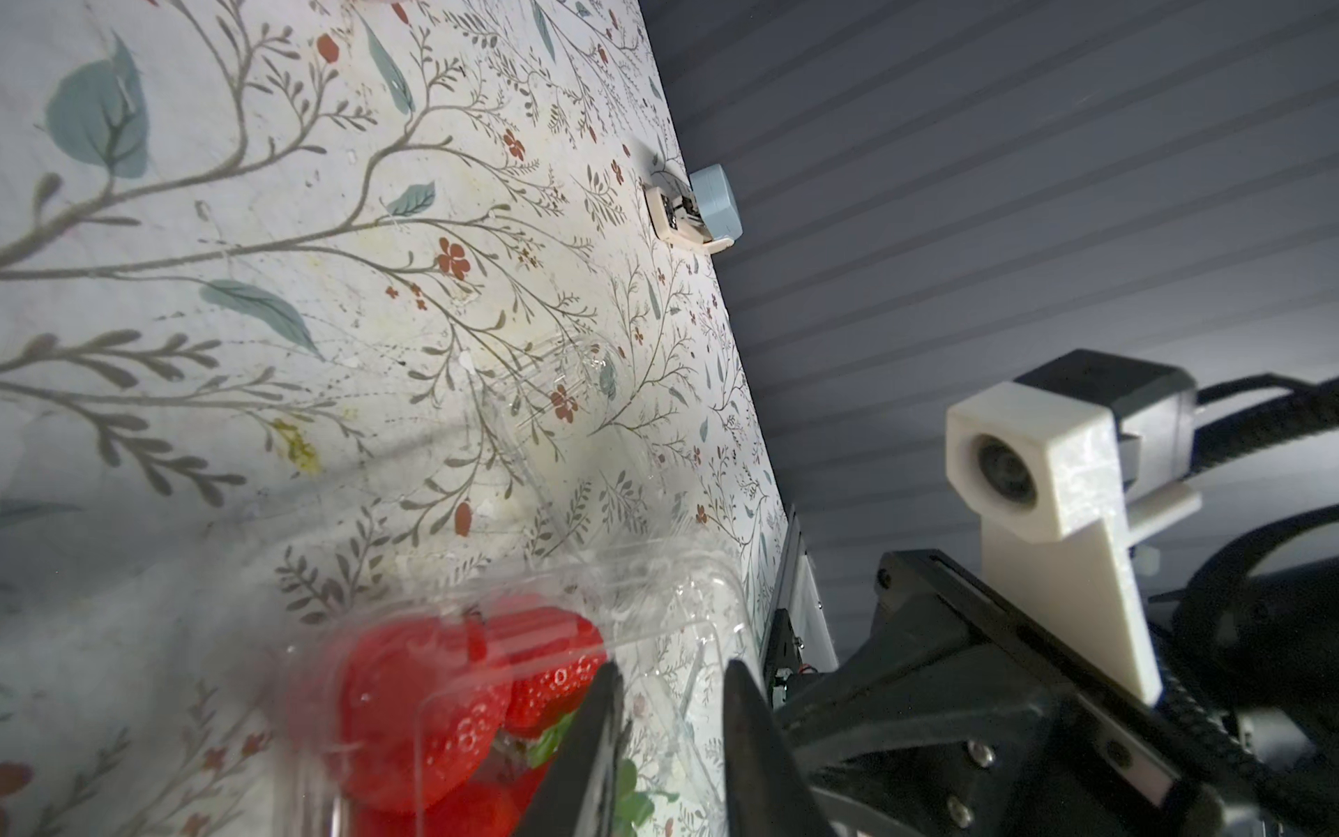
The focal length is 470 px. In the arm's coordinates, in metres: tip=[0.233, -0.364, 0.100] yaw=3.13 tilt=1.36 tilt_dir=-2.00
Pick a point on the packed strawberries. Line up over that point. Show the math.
Packed strawberries: pixel (462, 697)
Where the gripper would land: (502, 700)
Gap right in the picture ≈ -0.010 m
Gap up in the picture ≈ -0.001 m
Picture right, in the arm's axes = (cos(yaw), sin(yaw)) = (cos(3.13), sin(3.13)) = (-1.000, 0.012)
Picture up, in the arm's axes = (-sin(yaw), cos(yaw)) = (-0.012, -1.000)
Move = gap right × picture right + gap up × picture up = -0.010 × (-1.000, 0.012) + (-0.001) × (-0.012, -1.000) = (0.010, 0.001) m
Target = tip + move = (0.233, -0.364) + (0.010, 0.001) = (0.243, -0.363) m
Distance to move = √(0.010² + 0.001²) = 0.010 m
Lined up to begin with (within 0.02 m)? 0.010 < 0.02, so yes
